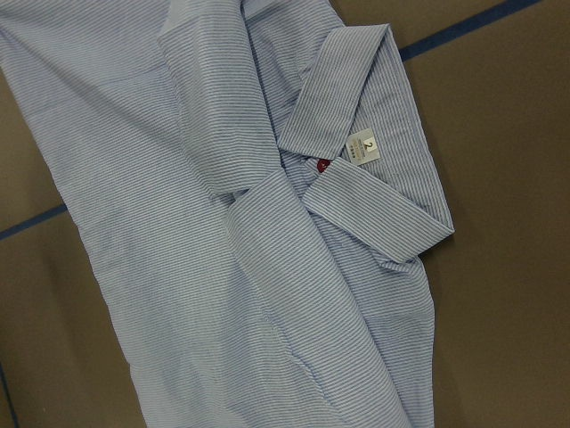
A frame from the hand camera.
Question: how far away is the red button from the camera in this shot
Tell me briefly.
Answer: The red button sits about 336 millimetres away.

